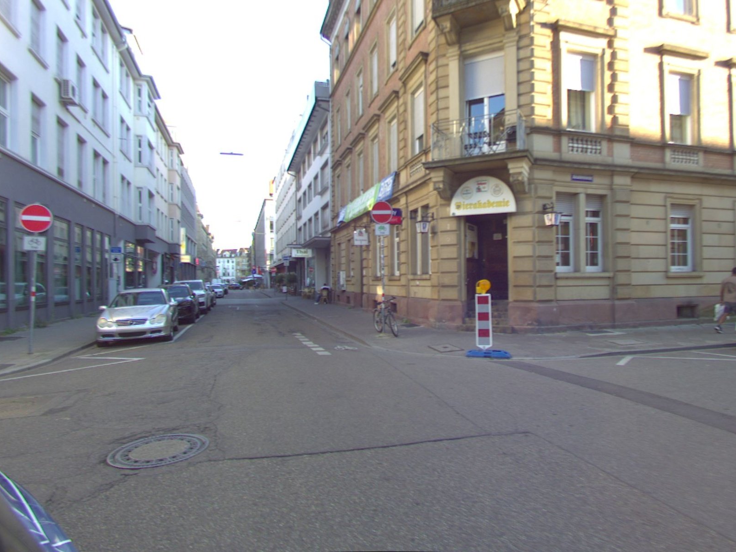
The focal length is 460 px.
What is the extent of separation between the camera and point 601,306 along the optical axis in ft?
40.5

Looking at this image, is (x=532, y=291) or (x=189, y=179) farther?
(x=189, y=179)

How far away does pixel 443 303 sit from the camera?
12990mm

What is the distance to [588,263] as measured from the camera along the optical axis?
12.5 metres

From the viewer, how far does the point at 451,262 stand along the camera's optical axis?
12.9 metres

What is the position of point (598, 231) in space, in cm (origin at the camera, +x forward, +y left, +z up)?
(1565, -804, 152)

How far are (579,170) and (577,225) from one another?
4.68 feet

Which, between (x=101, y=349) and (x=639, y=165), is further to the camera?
(x=639, y=165)

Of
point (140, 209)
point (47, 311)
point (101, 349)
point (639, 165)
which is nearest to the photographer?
point (101, 349)

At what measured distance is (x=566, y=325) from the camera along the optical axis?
1197cm

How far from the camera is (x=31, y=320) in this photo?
50.3 ft

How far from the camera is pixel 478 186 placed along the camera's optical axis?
12.3 m

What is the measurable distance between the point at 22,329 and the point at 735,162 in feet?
74.6

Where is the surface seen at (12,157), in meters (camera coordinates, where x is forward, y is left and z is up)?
(13.94, 10.41, 3.39)

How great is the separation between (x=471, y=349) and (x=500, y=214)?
4.36 metres

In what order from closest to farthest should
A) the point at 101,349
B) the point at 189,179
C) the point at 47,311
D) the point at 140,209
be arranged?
the point at 101,349 < the point at 47,311 < the point at 140,209 < the point at 189,179

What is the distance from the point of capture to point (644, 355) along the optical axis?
9.30 metres

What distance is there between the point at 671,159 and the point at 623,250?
3.33m

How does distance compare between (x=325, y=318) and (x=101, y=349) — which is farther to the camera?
(x=325, y=318)

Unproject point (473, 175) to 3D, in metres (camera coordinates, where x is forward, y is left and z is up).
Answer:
(12.64, -2.94, 2.71)

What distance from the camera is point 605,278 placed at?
492 inches

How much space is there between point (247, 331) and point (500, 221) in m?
8.54

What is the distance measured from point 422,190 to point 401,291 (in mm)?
3662
